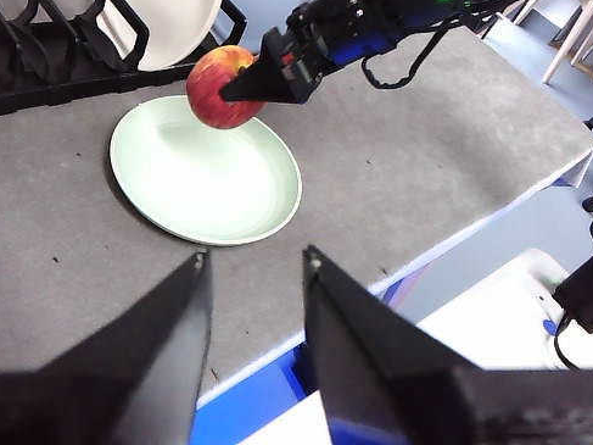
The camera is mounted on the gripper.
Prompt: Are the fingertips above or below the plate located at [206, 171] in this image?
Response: below

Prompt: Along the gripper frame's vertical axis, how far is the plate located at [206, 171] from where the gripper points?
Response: 14.7 centimetres down

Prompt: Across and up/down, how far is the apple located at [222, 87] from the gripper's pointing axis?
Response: 3.2 centimetres left and 4.8 centimetres down

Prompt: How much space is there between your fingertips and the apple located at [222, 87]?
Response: around 38.2 centimetres

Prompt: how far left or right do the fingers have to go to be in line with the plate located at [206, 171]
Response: 5.3 centimetres left

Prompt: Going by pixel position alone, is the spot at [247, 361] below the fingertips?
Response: yes

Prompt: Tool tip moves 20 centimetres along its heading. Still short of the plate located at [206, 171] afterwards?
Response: yes

